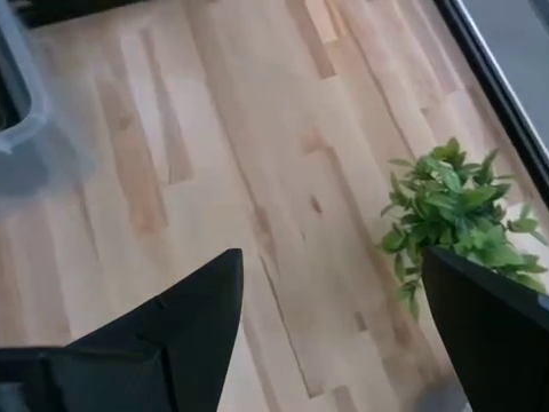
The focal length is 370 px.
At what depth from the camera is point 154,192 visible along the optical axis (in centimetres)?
46.9

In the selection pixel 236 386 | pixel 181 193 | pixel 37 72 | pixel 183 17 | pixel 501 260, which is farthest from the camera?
pixel 183 17

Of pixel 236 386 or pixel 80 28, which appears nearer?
pixel 236 386

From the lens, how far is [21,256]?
454 millimetres

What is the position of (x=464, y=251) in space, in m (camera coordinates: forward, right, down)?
(0.301, 0.161, 0.038)

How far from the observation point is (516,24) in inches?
59.41

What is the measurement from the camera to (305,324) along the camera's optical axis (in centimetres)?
42.1

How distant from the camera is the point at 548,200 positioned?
0.442 meters

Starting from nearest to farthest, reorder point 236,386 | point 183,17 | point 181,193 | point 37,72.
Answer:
point 37,72, point 236,386, point 181,193, point 183,17

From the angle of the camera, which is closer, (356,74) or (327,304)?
(327,304)

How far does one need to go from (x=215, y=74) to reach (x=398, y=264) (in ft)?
1.131

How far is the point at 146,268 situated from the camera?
445 mm

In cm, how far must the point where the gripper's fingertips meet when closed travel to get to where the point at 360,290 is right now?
34.0

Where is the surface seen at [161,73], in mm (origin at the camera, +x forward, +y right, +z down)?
(514, -150, -178)

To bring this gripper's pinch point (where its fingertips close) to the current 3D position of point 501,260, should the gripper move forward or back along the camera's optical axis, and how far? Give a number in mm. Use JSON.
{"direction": "forward", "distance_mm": 186}

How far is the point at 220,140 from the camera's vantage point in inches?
19.08

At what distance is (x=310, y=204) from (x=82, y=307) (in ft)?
0.934

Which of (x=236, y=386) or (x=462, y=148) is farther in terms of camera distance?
(x=462, y=148)

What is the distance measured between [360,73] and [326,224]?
21.9 cm

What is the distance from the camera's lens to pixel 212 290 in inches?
3.16

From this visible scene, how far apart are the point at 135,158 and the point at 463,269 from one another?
0.460 m

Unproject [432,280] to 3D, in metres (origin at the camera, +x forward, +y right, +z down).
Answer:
(0.097, 0.043, 0.020)

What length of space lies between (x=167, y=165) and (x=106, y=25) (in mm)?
233

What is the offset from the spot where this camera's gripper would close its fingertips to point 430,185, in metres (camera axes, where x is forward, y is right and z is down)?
(0.224, 0.124, -0.037)

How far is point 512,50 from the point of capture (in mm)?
1474

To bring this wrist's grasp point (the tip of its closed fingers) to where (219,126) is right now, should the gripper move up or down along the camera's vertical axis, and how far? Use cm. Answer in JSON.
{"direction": "up", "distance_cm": 12.1}

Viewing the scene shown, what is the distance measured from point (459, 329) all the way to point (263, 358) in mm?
361
